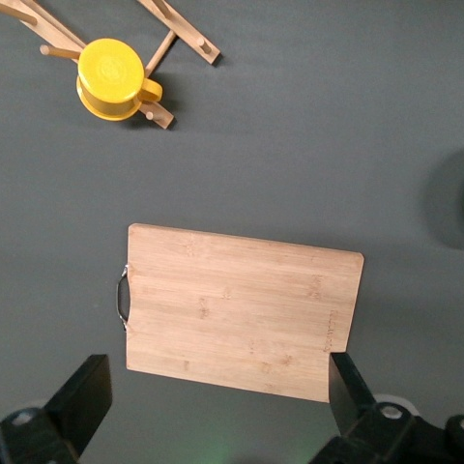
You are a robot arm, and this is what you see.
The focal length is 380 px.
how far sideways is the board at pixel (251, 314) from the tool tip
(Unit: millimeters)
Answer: That's 20 mm right.
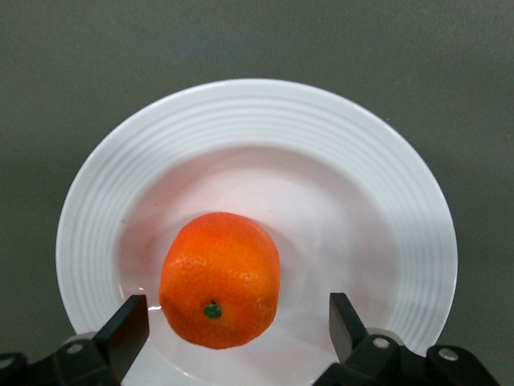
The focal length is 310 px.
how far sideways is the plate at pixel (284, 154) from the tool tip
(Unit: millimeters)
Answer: That's 24 mm right.
